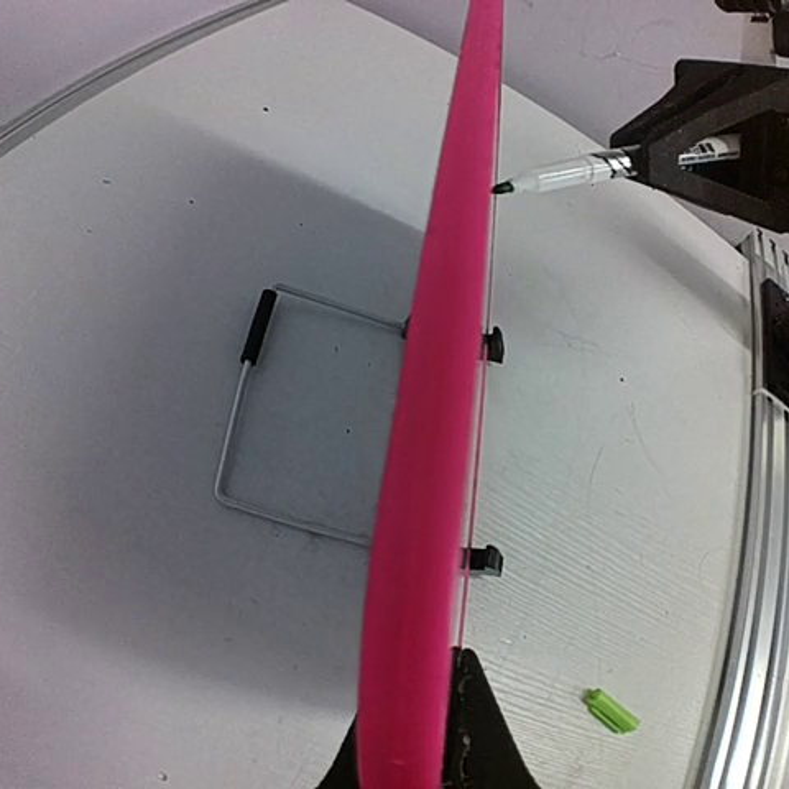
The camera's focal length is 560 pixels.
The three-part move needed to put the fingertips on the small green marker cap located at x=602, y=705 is 10.7cm to the right, 23.0cm down and 12.6cm forward.
